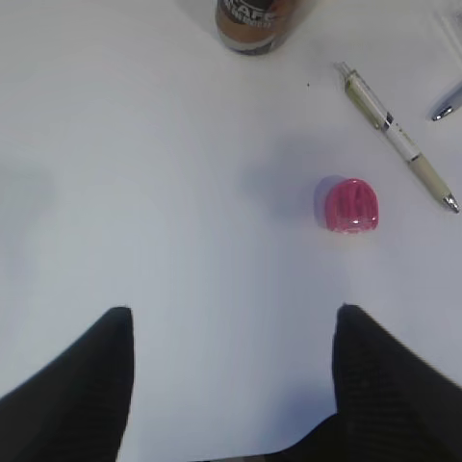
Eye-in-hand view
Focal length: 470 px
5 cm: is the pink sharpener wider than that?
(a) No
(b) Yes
(a) No

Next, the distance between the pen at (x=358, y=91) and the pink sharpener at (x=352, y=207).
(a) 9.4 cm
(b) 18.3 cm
(a) 9.4 cm

